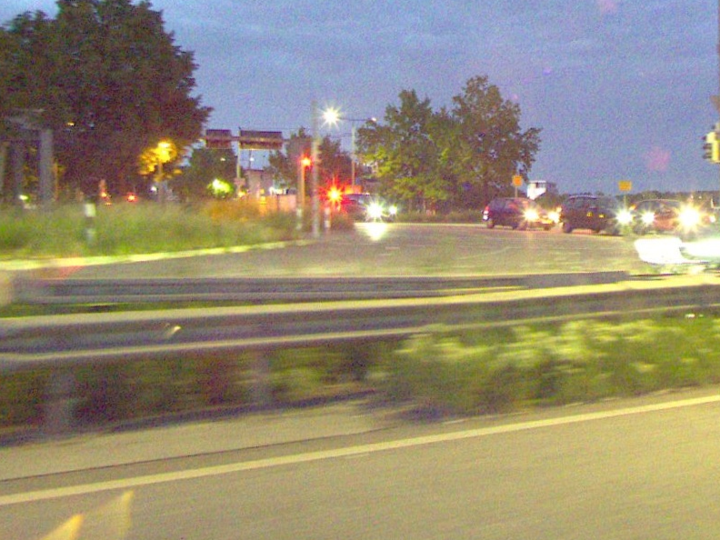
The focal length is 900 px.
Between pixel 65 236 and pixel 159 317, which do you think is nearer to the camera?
pixel 159 317

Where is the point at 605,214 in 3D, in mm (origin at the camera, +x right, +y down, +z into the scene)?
(9746, -2103, 34787)

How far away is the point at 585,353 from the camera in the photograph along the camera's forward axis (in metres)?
6.87

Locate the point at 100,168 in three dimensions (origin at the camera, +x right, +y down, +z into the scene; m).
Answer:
(-11.81, -4.53, 41.72)

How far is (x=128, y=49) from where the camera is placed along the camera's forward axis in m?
43.6

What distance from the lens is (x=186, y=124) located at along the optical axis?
44.1 m

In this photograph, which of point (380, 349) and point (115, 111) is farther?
point (115, 111)

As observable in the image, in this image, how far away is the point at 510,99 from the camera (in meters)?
72.0

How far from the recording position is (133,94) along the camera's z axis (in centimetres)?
4203

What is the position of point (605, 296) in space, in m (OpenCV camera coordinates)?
(2.17, 0.23, 7.79)

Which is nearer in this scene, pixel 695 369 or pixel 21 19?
pixel 695 369

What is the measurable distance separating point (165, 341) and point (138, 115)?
38967 mm

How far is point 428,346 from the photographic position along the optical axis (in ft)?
21.6

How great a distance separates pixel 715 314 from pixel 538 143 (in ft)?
212

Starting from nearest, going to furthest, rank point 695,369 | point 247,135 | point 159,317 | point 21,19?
1. point 159,317
2. point 695,369
3. point 21,19
4. point 247,135

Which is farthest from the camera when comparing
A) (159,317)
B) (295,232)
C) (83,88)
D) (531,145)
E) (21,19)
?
(531,145)

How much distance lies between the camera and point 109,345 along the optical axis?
570 cm

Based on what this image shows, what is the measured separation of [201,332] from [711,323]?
4.66 meters

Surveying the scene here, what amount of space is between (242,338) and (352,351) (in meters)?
1.61

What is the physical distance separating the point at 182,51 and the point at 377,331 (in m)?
43.4

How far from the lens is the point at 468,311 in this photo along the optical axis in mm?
6599

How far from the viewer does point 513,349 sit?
6506 millimetres

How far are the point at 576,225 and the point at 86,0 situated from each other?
24.8 m
